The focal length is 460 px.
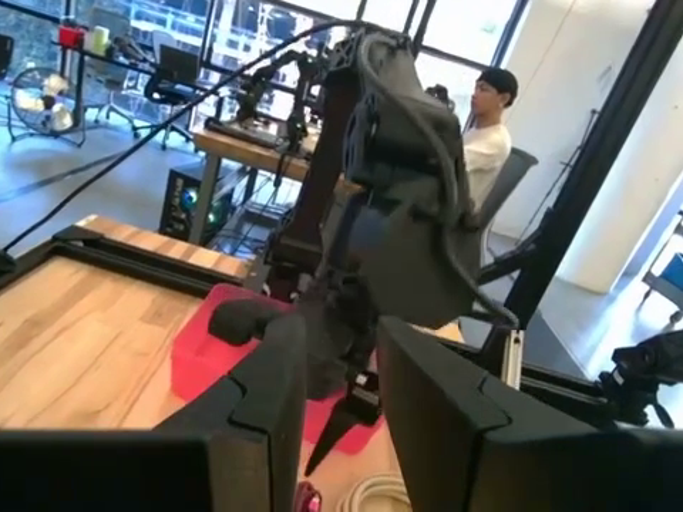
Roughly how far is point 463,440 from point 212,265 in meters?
0.821

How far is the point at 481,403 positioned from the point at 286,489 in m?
0.033

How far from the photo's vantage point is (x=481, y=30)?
14.239 ft

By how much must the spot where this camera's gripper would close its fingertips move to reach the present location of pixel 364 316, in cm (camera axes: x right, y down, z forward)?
(1.4, 1.8, 18.5)

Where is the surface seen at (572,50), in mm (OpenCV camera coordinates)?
(1873, -1677, 3917)

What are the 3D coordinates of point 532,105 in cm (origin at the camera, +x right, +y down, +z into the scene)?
(160.8, -127.1, 404.5)

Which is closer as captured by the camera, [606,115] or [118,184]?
[606,115]

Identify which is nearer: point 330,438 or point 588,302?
point 330,438

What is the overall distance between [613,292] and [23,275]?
4917 mm

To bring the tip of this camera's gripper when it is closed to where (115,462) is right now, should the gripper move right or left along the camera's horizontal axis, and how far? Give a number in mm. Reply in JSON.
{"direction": "left", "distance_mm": 18}

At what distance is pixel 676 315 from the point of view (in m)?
3.950

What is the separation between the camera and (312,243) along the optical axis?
67.6 cm

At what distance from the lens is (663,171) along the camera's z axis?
12.913ft

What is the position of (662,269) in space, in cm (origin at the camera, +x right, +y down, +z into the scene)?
(270.2, 11.6, 411.2)

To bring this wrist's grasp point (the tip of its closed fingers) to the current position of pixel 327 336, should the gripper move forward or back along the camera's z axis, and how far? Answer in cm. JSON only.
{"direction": "forward", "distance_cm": 17.0}

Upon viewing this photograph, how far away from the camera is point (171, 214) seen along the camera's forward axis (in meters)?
2.652

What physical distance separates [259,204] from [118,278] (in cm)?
253.0

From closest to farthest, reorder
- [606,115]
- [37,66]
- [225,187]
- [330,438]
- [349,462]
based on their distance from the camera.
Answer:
[330,438] < [349,462] < [606,115] < [225,187] < [37,66]

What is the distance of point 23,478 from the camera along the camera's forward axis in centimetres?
3.4

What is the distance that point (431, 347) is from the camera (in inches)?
3.51

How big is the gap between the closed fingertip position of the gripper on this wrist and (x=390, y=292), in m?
0.140

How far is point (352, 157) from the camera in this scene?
30.4cm

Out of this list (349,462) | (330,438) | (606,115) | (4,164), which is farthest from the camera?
(4,164)

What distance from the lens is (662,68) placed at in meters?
0.599

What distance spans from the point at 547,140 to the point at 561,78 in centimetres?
49.6

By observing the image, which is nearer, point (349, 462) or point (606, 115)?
point (349, 462)

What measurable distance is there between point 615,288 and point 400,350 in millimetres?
4890
